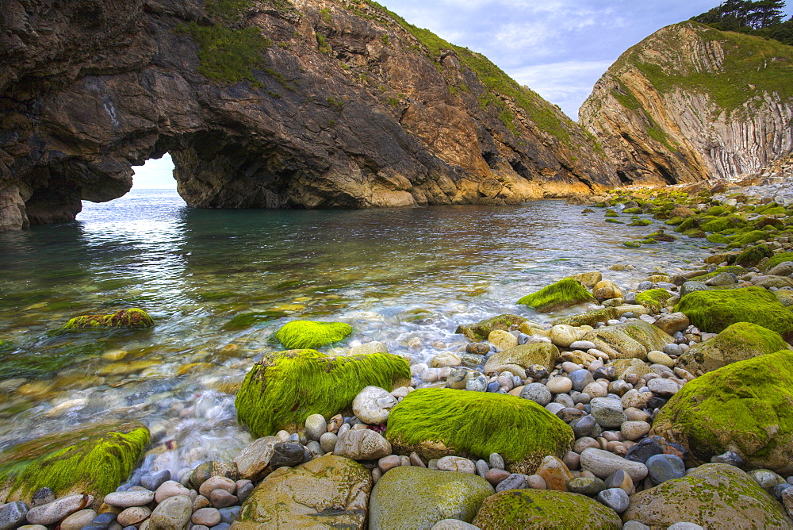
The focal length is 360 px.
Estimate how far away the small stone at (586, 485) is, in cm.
234.6
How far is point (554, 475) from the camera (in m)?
2.49
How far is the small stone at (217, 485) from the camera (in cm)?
259.6
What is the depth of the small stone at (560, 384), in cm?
375.3
